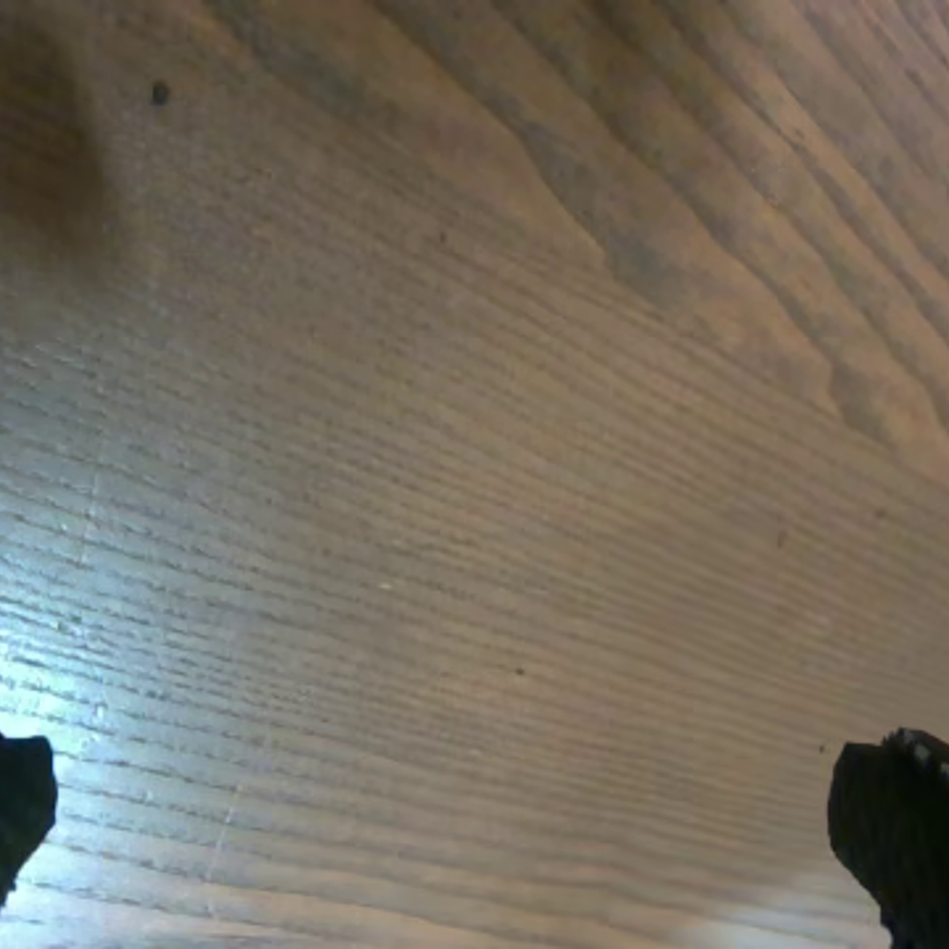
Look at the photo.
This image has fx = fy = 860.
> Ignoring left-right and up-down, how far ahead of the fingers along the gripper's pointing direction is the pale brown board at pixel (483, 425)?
0.103 metres
